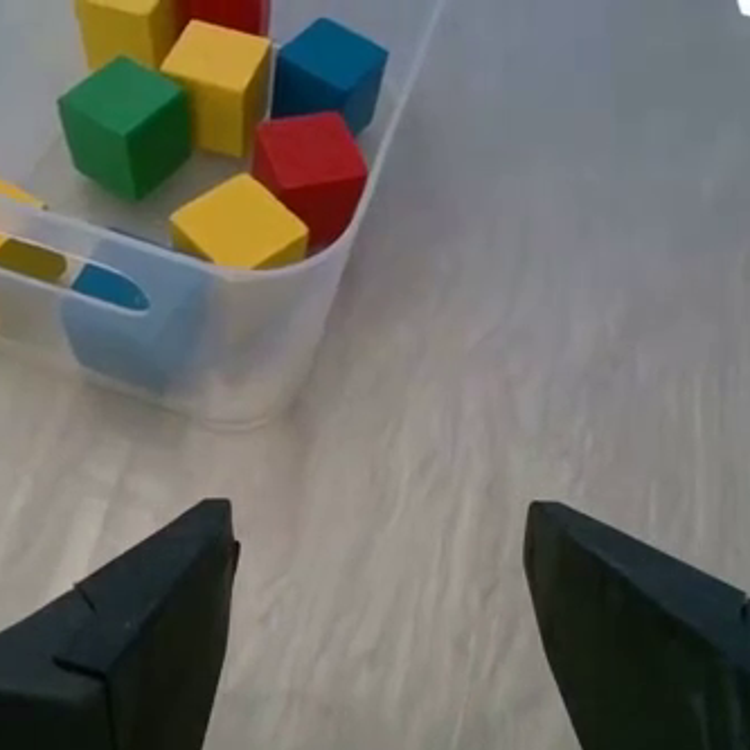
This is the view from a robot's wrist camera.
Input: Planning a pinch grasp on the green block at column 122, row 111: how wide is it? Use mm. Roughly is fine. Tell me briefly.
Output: 44 millimeters, roughly.
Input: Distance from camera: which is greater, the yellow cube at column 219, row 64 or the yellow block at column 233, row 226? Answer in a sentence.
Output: The farther one is the yellow cube.
